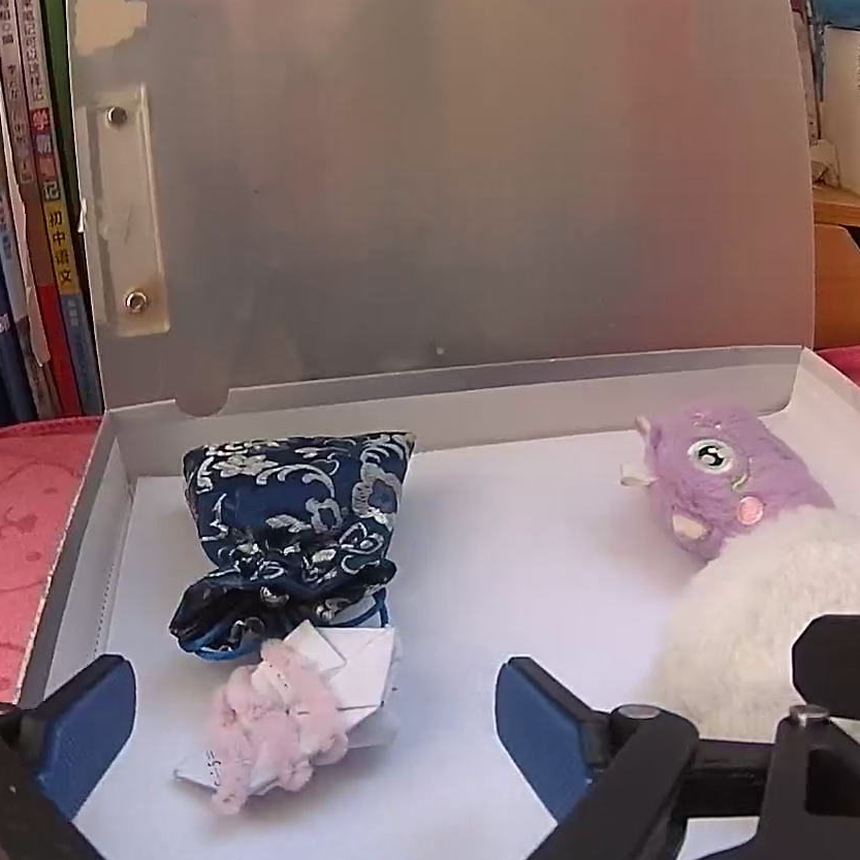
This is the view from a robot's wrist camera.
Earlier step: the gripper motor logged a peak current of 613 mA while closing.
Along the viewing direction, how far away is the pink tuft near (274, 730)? 17.5 cm
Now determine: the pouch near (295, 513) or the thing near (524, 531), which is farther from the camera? the thing near (524, 531)
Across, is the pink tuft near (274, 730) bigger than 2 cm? yep
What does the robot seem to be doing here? It seems to be picking up or sorting small soft items in a shallow box.
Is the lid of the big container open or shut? It's open.
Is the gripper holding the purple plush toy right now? No, it isn't.
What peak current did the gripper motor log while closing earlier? The gripper motor logged a peak current of 613 mA.
